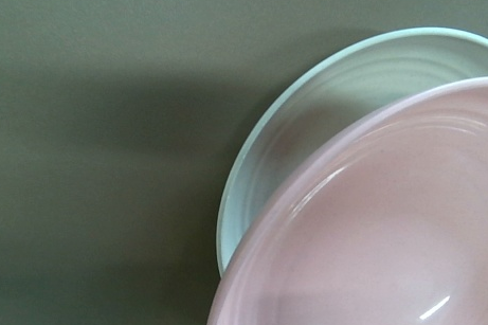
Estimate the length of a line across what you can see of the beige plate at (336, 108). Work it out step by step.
Actual size ~ 15.9 cm
Edges: (221, 199), (483, 37)
Size in the image = sqrt((483 - 221)**2 + (199 - 37)**2) = 308 px
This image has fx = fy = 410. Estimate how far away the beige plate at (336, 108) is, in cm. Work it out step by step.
Depth = focal length * actual size / size in the image = 410 * 15.9 / 308 = 21.2 cm
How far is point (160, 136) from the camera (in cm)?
20.1
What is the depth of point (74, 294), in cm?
22.5
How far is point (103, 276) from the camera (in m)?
0.224
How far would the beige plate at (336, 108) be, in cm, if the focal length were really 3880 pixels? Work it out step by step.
Depth = focal length * actual size / size in the image = 3880 * 15.9 / 308 = 200.3 cm
